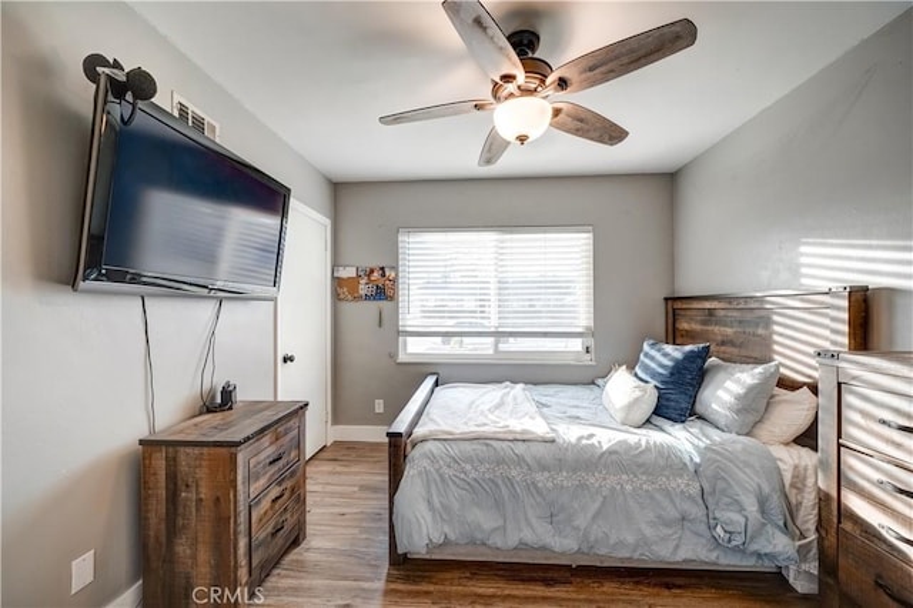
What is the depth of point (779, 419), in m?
2.08
